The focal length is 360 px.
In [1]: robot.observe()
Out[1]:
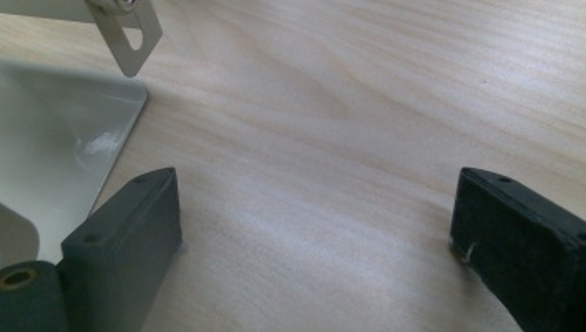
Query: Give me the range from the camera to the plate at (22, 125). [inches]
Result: 4.7 in
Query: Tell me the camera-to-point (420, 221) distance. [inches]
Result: 4.2 in
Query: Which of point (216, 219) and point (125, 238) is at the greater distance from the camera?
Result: Point (216, 219)
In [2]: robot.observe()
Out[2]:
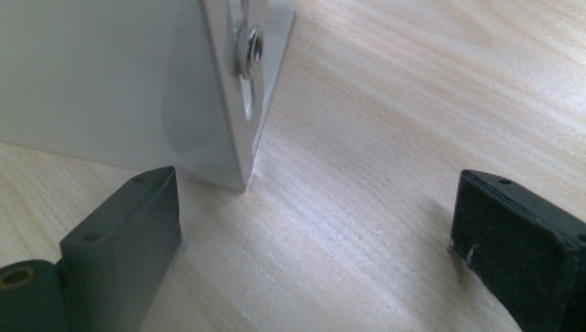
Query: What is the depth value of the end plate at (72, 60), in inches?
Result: 2.4 in
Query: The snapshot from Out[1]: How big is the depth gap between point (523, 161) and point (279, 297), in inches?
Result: 0.9 in
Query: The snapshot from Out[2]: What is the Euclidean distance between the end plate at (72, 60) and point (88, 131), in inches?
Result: 1.1 in
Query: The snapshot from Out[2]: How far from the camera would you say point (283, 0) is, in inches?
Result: 5.7 in
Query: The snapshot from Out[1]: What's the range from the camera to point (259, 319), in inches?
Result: 3.6 in
